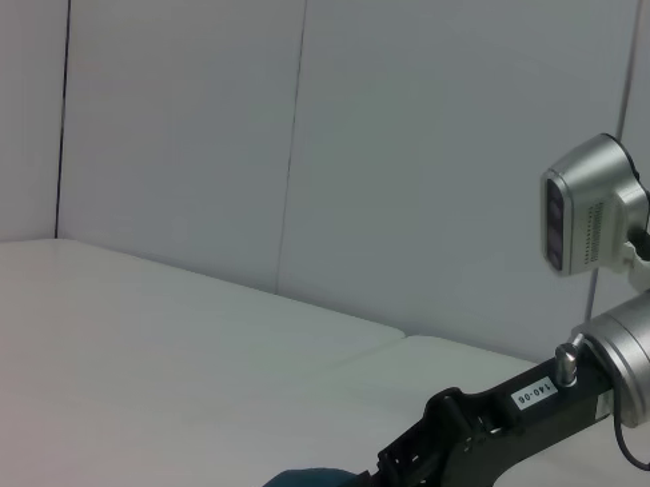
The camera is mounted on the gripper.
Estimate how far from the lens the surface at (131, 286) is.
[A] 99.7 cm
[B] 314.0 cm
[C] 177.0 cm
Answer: A
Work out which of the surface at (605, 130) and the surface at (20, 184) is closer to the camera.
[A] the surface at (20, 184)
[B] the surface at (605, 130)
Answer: B
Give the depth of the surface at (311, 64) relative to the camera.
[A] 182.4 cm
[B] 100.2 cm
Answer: B
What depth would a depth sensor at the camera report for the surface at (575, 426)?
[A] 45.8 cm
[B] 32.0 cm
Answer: A
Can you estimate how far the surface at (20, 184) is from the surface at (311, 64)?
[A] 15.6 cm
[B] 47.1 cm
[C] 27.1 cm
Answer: B
